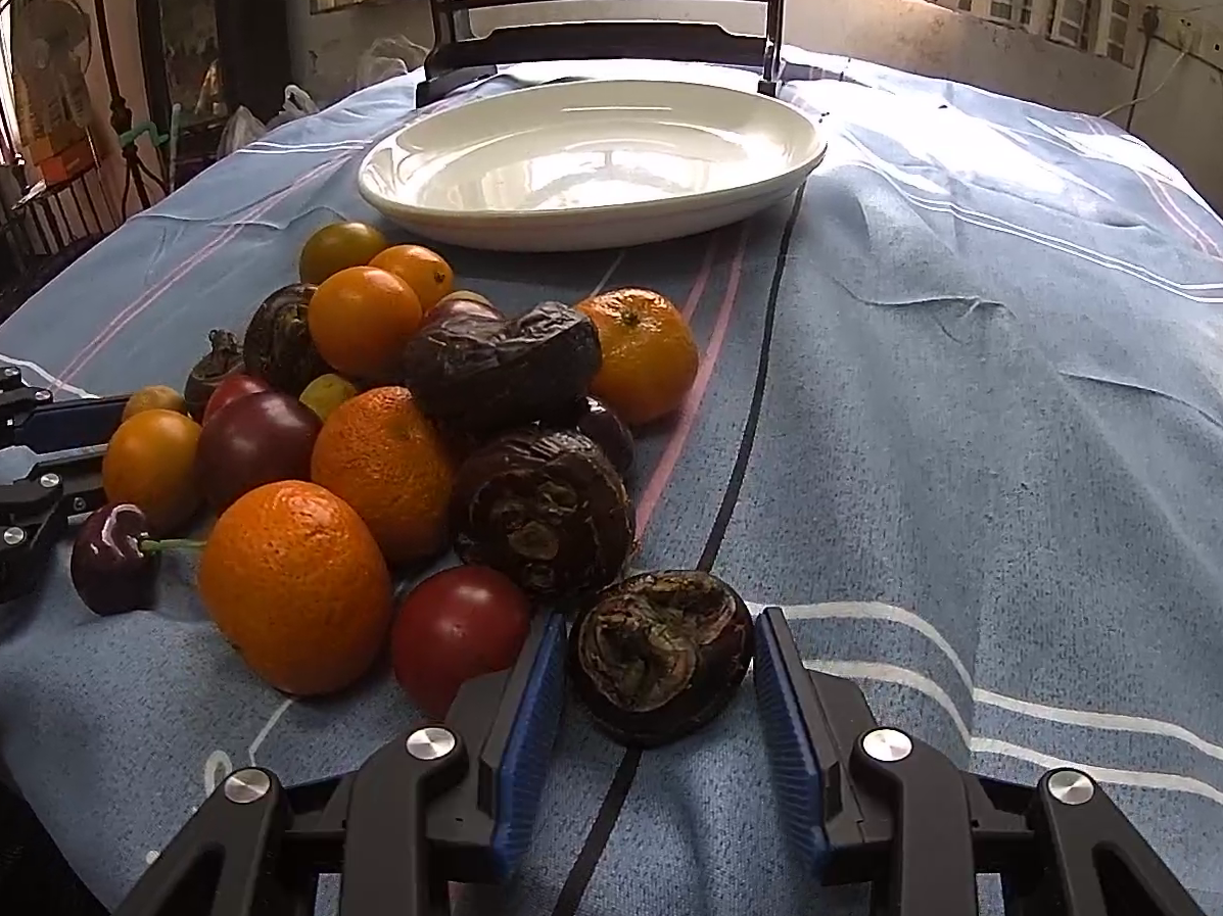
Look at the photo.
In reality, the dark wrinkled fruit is 35 mm wide.
